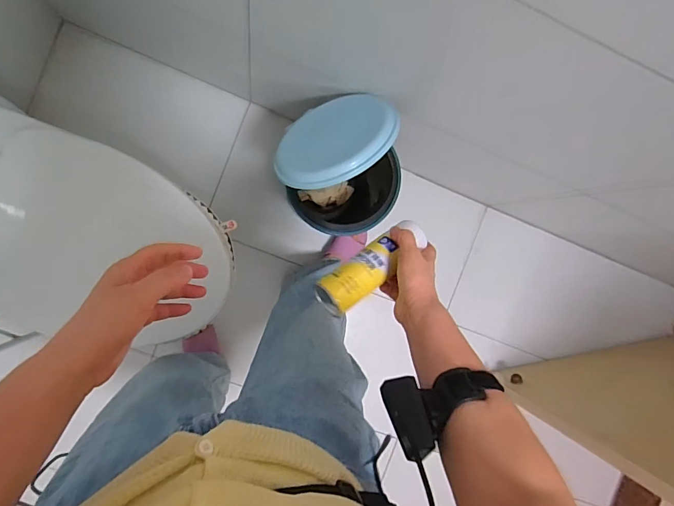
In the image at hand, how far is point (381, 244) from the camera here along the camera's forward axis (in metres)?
0.543

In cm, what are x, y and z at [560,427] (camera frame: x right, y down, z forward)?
(51.5, 40.4, 100.6)

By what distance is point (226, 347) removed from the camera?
1.187m

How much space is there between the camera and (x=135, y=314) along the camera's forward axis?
0.995 ft

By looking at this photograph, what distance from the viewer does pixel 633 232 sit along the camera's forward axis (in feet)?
4.282

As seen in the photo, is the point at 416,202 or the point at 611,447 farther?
the point at 416,202

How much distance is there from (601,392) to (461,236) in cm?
56.2

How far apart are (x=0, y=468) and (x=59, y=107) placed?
3.653 ft

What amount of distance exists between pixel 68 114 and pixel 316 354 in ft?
3.221

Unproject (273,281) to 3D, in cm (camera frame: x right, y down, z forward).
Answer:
(-19.2, 8.5, 122.5)

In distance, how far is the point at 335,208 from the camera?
1188 mm

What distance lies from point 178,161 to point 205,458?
3.345 feet

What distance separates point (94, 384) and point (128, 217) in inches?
20.06

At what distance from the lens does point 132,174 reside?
72.6 centimetres

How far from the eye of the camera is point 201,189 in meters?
1.176

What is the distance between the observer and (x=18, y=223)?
2.232ft

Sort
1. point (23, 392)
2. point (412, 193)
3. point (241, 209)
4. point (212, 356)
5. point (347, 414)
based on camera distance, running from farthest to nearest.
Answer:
point (412, 193) → point (241, 209) → point (212, 356) → point (347, 414) → point (23, 392)

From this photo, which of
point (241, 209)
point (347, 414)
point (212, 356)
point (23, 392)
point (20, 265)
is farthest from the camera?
point (241, 209)

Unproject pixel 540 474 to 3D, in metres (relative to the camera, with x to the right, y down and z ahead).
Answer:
(0.152, 0.166, 0.323)

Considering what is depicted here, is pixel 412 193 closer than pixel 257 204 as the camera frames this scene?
No

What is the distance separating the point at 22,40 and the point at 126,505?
3.673ft

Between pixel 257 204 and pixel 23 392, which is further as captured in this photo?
pixel 257 204

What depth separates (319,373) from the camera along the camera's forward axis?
0.556 m
